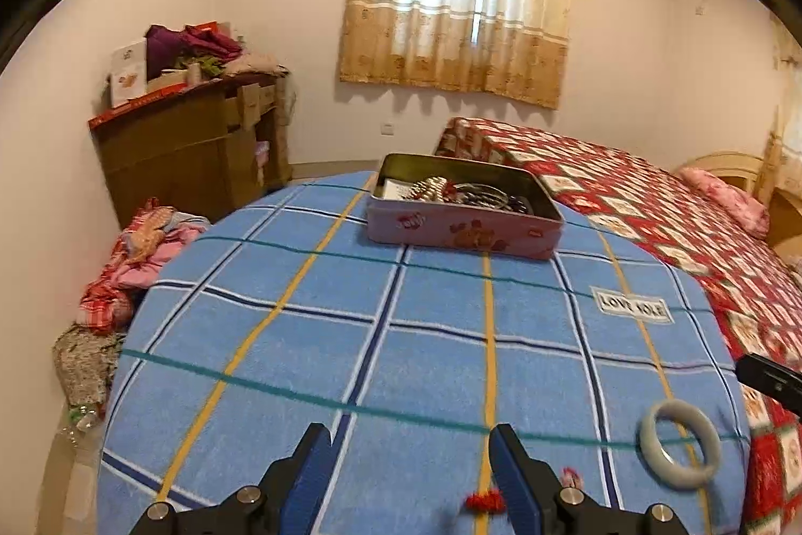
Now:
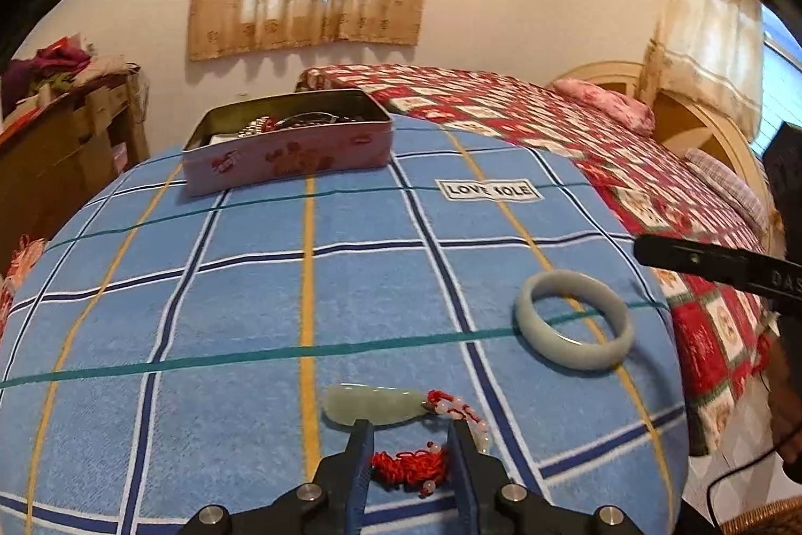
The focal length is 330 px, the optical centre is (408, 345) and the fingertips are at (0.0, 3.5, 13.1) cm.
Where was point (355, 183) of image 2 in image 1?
[525, 275]
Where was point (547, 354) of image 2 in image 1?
[655, 470]
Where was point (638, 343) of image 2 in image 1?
[719, 471]
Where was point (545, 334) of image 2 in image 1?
[657, 453]
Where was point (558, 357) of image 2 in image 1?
[662, 474]
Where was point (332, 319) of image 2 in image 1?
[510, 408]
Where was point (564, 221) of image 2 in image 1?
[686, 348]
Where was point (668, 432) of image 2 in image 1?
out of view
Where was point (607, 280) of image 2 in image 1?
[709, 412]
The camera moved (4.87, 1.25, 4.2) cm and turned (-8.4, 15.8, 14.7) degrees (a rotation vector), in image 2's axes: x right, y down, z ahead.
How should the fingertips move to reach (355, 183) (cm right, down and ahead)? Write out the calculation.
Match in image 1: (525, 275)
Lens distortion: too large to triangulate
Estimated depth: about 25.5 cm
Right of the camera: about -4.5 cm
Down from the camera: about -13.8 cm
From the fingertips = (right, down, depth) - fingertips = (-4.5, -13.8, 25.5) - (0.0, 3.5, 13.1) = (-4.5, -17.3, 12.4) cm
Between the fingers? no
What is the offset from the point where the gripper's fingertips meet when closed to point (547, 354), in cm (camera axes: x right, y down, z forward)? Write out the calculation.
Match in image 1: (655, 470)
Lens distortion: too large to triangulate
Estimated depth: about 15.6 cm
Right of the camera: about 7.0 cm
Down from the camera: about 0.5 cm
From the fingertips = (right, down, depth) - fingertips = (7.0, 0.5, 15.6) - (0.0, 3.5, 13.1) = (7.0, -3.0, 2.5) cm
Between the fingers? no
